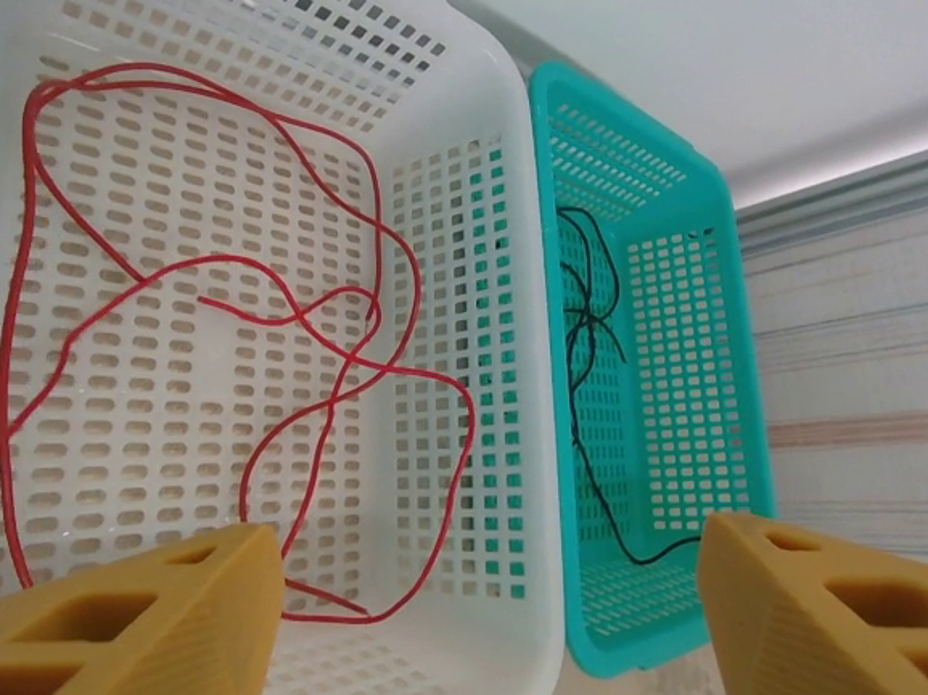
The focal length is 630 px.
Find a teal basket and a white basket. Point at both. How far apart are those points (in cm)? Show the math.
Teal basket: at (669, 417), depth ~ 53.5 cm
White basket: at (316, 29), depth ~ 31.4 cm
Offset in the image plane ~ 33.7 cm
Depth offset = 53.5 - 31.4 = 22.1 cm
Straight-line distance = sqrt(offset in the image plane**2 + depth offset**2) = sqrt(33.7**2 + 22.1**2) = 40.3 cm
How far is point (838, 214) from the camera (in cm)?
68.5
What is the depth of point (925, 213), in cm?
63.5
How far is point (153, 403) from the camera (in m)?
0.280
